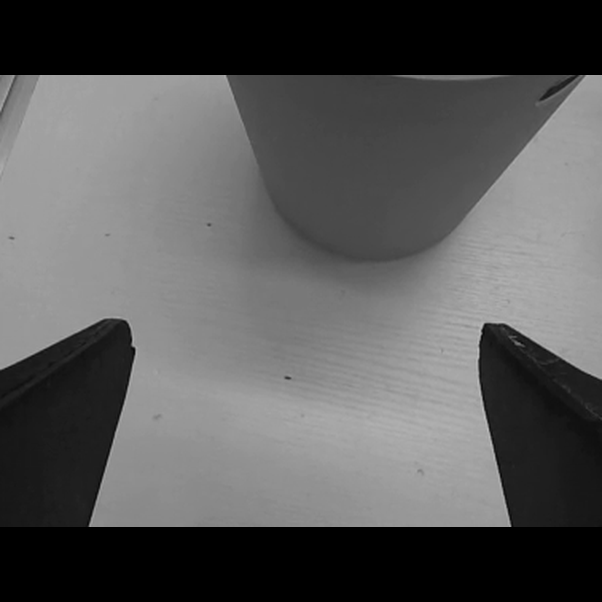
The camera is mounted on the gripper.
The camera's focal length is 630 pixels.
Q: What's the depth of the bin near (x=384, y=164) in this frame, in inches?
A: 10.2
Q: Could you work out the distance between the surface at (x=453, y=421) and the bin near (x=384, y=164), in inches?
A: 8.1
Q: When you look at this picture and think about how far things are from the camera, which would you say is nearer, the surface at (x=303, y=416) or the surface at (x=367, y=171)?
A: surface at (x=367, y=171)
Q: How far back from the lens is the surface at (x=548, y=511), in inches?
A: 4.1
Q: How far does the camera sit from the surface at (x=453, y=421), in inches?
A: 15.8
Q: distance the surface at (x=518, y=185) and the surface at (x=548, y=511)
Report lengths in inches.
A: 14.7
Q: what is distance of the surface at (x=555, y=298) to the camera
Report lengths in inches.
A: 16.5
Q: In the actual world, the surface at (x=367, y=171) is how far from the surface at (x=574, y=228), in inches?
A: 9.0
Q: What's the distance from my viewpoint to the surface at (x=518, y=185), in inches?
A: 17.2
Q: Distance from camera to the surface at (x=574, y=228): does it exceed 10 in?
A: Yes
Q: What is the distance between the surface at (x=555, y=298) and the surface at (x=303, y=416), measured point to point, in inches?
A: 7.4
